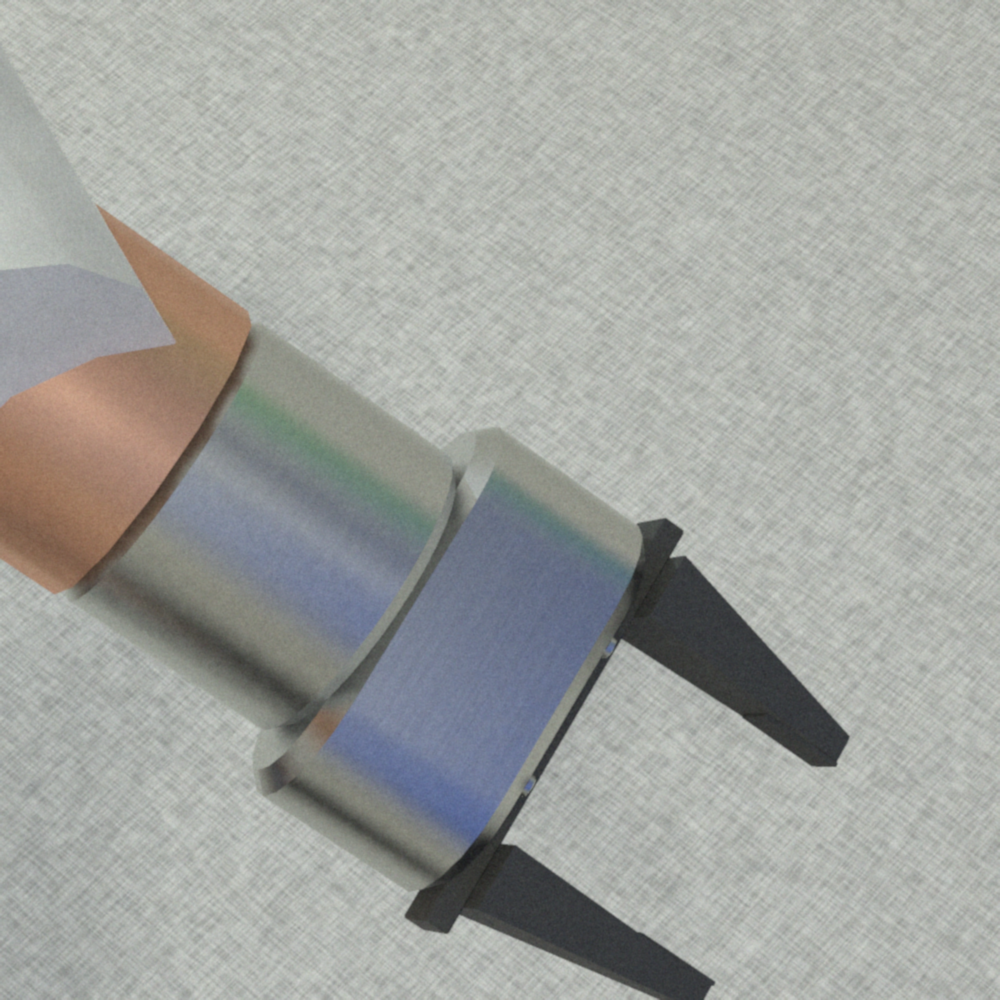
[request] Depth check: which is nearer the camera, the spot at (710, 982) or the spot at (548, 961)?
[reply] the spot at (710, 982)
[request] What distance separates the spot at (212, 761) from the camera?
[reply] 58.9 inches
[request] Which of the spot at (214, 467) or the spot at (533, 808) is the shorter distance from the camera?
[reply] the spot at (214, 467)
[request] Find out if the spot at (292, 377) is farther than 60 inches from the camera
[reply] no
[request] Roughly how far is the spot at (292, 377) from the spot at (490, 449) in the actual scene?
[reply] 1.9 inches
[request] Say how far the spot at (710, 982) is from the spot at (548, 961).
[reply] 32.0 inches
